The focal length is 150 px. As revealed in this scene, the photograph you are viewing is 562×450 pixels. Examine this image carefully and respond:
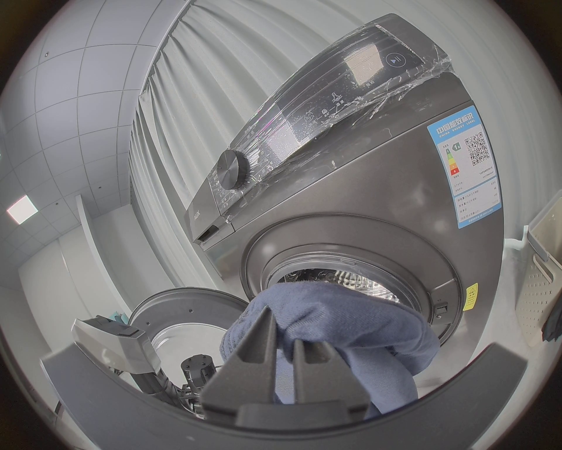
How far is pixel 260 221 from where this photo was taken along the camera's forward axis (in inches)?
9.32

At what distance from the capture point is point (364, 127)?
0.391ft

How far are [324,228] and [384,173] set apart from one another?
10.0cm

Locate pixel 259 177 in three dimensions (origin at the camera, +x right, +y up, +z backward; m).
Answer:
(-0.029, 0.062, -0.195)

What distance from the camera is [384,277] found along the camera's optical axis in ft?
0.580

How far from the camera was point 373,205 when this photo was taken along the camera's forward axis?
0.486 ft

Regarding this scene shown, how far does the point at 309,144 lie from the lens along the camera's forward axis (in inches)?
5.83

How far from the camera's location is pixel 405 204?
0.129 meters

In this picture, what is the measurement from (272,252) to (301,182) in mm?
148

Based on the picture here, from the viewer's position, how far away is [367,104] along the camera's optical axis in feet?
0.334

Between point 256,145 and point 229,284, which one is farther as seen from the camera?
point 229,284

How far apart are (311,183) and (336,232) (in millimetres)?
73

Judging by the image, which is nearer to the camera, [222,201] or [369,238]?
[369,238]

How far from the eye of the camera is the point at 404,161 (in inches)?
4.50

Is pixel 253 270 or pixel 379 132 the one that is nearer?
pixel 379 132

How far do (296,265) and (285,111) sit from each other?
22.0 cm

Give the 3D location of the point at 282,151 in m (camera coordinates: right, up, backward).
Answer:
(0.002, 0.084, -0.165)

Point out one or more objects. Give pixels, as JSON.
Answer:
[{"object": "white laundry basket", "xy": [544, 264]}, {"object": "dark cloth", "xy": [553, 325]}]
